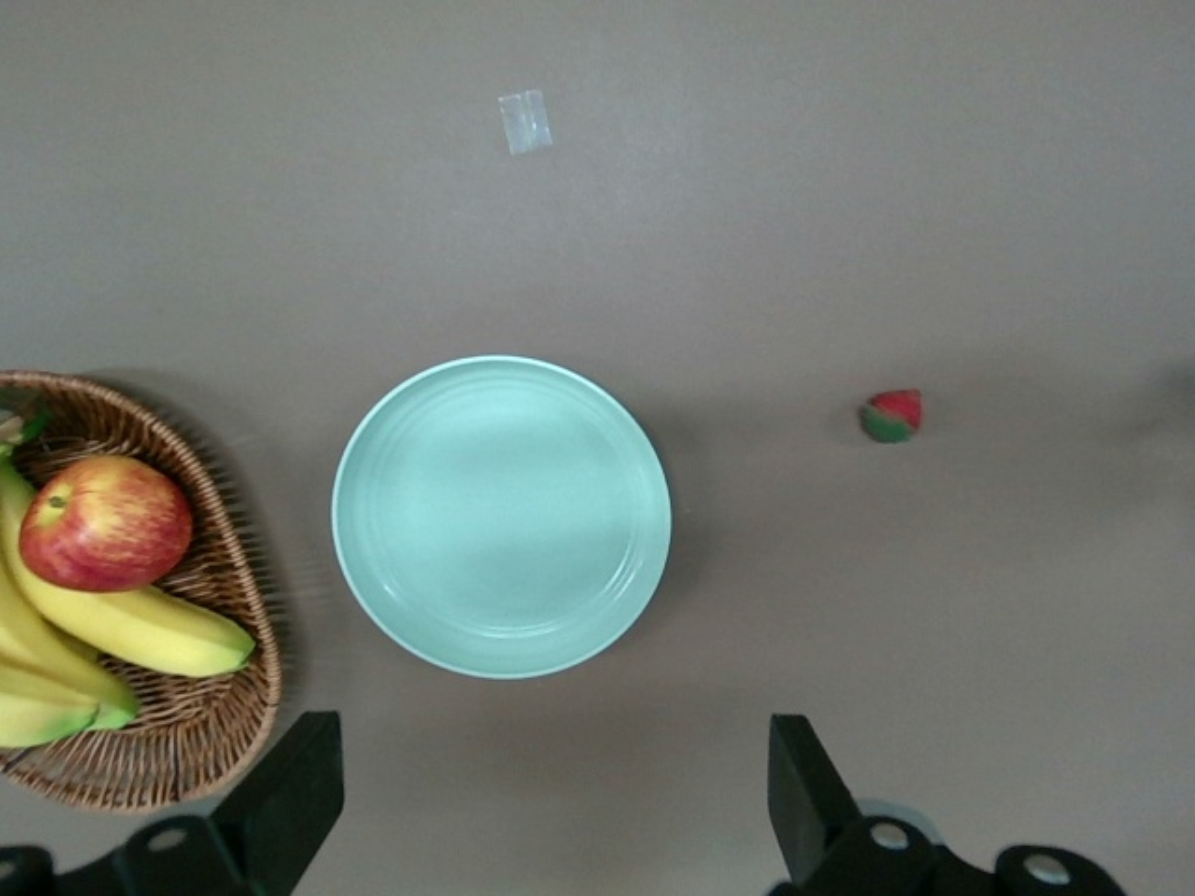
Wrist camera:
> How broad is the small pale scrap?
About 2.6 centimeters
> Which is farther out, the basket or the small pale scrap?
The basket
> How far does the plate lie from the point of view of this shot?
About 44.4 centimeters
